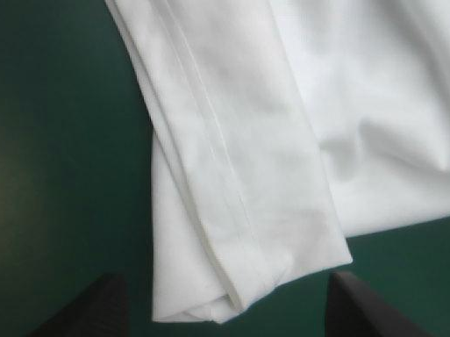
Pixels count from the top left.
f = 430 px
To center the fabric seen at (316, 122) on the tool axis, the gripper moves 42 mm to the right and 29 mm up.
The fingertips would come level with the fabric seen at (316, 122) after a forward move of 102 mm.
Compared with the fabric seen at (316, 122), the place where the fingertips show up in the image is lower.
